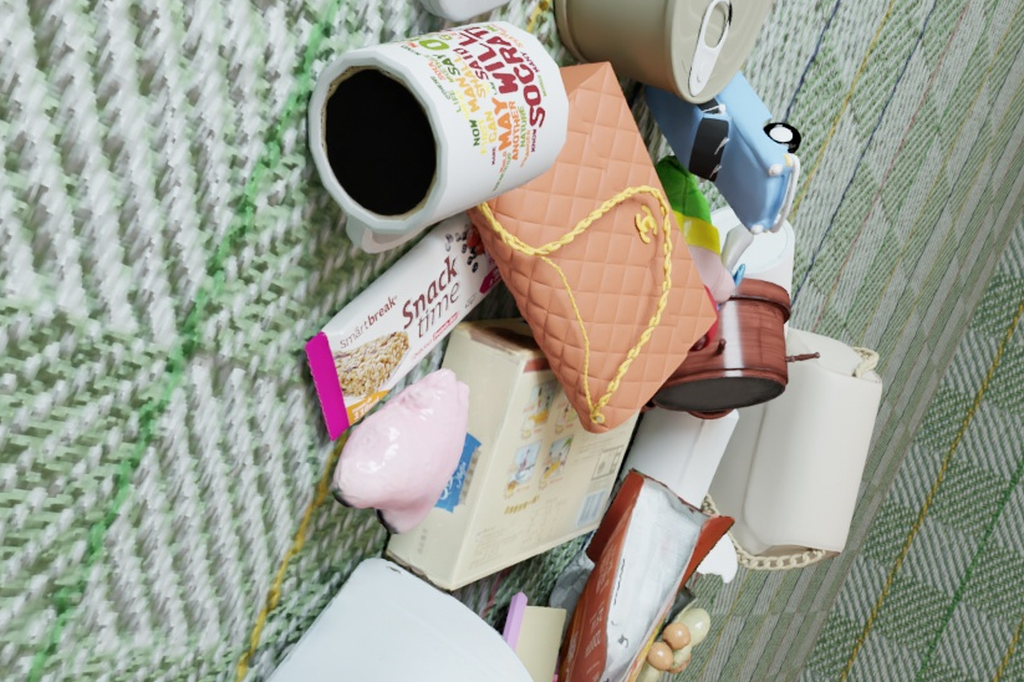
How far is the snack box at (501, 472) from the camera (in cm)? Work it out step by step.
Opposite edges: (522, 319), (441, 589)
Real size ≈ 18.3 cm
Size in the image = sqrt((522 - 441)^2 + (589 - 319)^2) = 282 px
Focal length ≈ 1140 px
Depth = focal length * real size / size in the image = 1140 * 18.3 / 282 = 74.0 cm
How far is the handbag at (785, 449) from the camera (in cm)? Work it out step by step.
Opposite edges: (822, 335), (760, 569)
Real size ≈ 21.4 cm
Size in the image = sqrt((822 - 760)^2 + (569 - 335)^2) = 242 px
Depth = focal length * real size / size in the image = 1140 * 21.4 / 242 = 100.8 cm
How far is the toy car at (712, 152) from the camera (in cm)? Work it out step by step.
Opposite edges: (646, 88), (780, 224)
Real size ≈ 11.6 cm
Size in the image = sqrt((780 - 646)^2 + (224 - 88)^2) = 191 px
Depth = focal length * real size / size in the image = 1140 * 11.6 / 191 = 69.2 cm
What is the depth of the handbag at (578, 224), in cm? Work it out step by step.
Opposite edges: (562, 72), (686, 358)
Real size ≈ 17.1 cm
Size in the image = sqrt((686 - 562)^2 + (358 - 72)^2) = 312 px
Depth = focal length * real size / size in the image = 1140 * 17.1 / 312 = 62.5 cm
